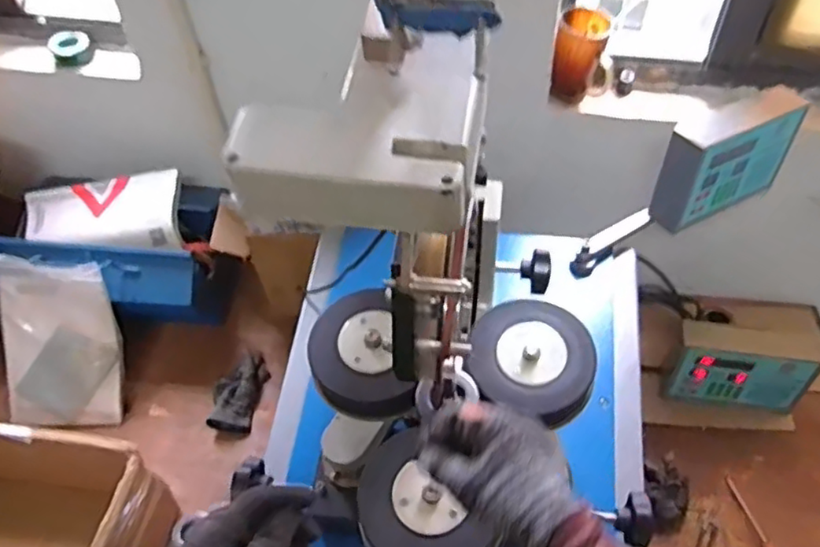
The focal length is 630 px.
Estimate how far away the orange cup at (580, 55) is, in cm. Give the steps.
Edge pixels: (591, 9), (560, 102)
Physical span ~ 15.3 cm
Apparent span = sqrt((591 - 560)**2 + (102 - 9)**2) = 98 px
Distance = focal length * physical span / apparent span = 630 * 15.3 / 98 = 98.4 cm
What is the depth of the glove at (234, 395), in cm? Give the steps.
Edge pixels: (253, 353), (224, 433)
Physical span ~ 15.0 cm
Apparent span = sqrt((253 - 224)**2 + (433 - 353)**2) = 85 px
Distance = focal length * physical span / apparent span = 630 * 15.0 / 85 = 111.2 cm
